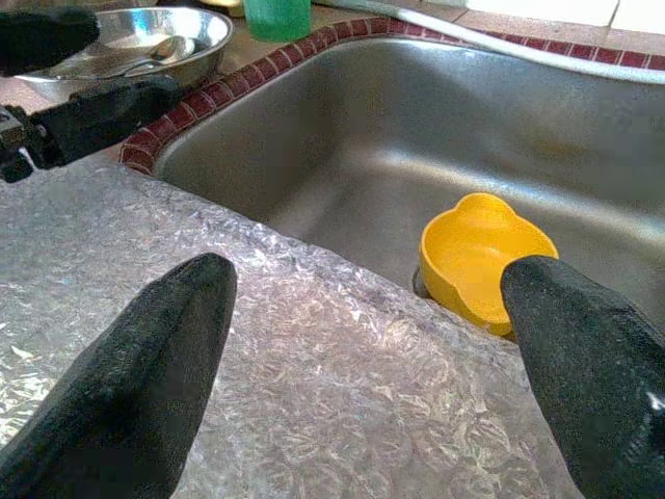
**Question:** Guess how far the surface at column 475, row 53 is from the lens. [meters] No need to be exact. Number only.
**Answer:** 0.38

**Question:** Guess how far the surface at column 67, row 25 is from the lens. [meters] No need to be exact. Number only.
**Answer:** 0.22

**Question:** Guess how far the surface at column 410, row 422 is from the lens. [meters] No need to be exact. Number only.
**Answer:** 0.10

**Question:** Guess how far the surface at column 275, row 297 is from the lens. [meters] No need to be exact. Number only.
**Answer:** 0.13

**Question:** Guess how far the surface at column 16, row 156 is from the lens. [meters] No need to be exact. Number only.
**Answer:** 0.18

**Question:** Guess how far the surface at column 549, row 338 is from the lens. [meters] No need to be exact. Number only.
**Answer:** 0.08

